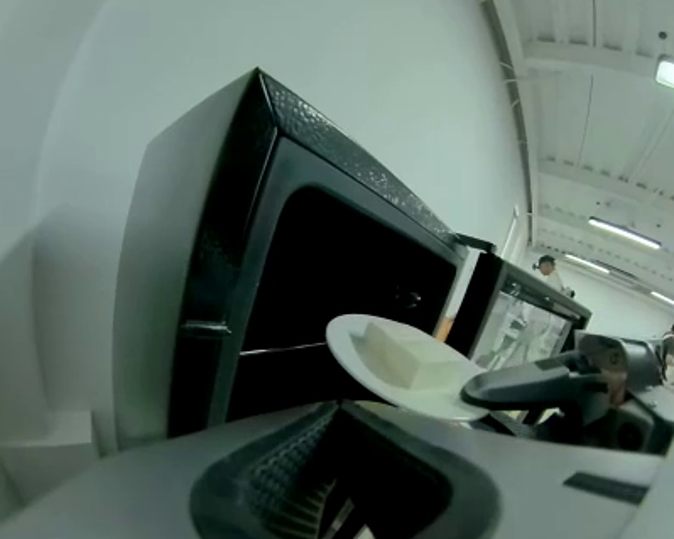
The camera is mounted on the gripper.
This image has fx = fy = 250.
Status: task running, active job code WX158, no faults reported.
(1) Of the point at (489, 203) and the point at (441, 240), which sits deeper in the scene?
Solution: Of the pair the point at (489, 203) and the point at (441, 240), the one farther out is the point at (489, 203).
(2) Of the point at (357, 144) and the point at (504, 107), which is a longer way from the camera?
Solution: Comparing how far the point at (357, 144) and the point at (504, 107) are from the camera, the farther is the point at (504, 107).
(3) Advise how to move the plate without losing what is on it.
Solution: Keep it level and move slowly.
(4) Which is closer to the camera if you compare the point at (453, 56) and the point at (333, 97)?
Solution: When the point at (453, 56) and the point at (333, 97) are compared by distance to the camera, the closer is the point at (333, 97).
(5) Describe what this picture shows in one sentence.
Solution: A gripper holds a white plate with a pale block on it in front of an open black microwave-like appliance in a white room.
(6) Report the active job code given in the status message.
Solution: WX158
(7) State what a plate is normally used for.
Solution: Holding or serving food.
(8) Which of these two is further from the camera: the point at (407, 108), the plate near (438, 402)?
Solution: Looking at the point at (407, 108) and the plate near (438, 402), the one further back is the point at (407, 108).
